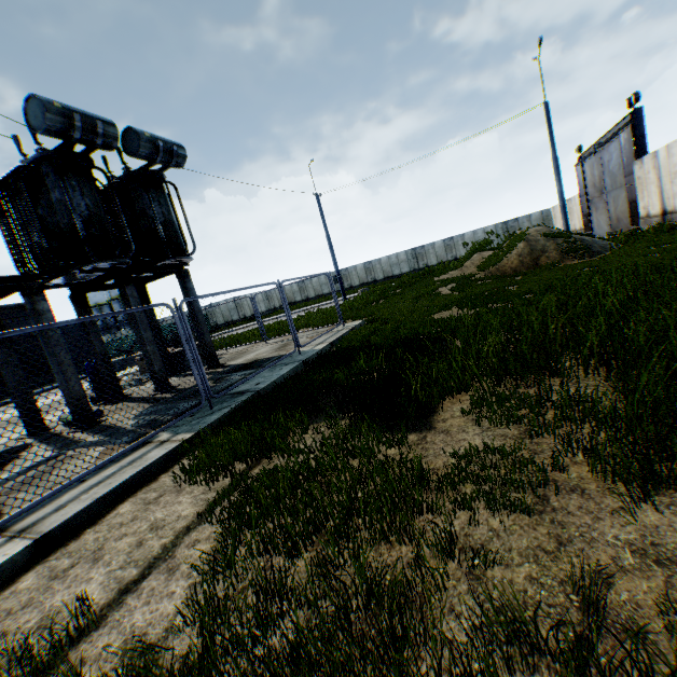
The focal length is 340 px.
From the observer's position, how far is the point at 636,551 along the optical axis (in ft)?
6.35

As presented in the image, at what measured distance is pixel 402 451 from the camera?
11.9ft

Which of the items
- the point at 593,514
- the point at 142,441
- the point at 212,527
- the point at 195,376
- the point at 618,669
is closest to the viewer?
the point at 618,669

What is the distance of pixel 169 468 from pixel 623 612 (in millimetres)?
4952

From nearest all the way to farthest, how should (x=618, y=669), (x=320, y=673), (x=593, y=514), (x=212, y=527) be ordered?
(x=618, y=669), (x=320, y=673), (x=593, y=514), (x=212, y=527)

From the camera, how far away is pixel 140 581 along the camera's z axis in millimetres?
2762

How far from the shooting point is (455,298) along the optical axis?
1156 cm

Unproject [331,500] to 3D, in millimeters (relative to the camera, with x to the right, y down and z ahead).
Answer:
(-60, 1384, 2938)

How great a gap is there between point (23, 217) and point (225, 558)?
10.3 m

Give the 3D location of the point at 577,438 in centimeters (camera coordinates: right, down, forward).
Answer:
(197, 82, 285)

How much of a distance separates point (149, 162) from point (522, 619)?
42.7ft

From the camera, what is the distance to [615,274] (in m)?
8.61

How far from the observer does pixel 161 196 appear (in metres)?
11.1

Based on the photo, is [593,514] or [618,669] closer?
[618,669]

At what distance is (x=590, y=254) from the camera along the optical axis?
1432cm

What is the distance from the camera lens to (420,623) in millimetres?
1771

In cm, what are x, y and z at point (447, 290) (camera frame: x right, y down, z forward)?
(435, -190, 1374)

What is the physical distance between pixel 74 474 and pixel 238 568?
406 centimetres

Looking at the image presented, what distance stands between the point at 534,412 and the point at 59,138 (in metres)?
11.3

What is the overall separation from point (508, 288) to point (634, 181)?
1404cm

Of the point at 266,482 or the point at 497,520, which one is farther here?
the point at 266,482

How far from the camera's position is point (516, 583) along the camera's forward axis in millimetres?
1936

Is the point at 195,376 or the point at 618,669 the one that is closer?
the point at 618,669
